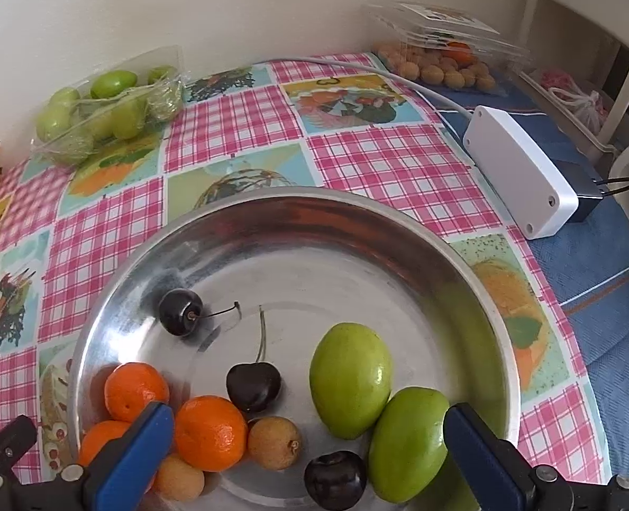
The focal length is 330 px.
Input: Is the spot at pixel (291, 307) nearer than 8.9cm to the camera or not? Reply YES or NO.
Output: NO.
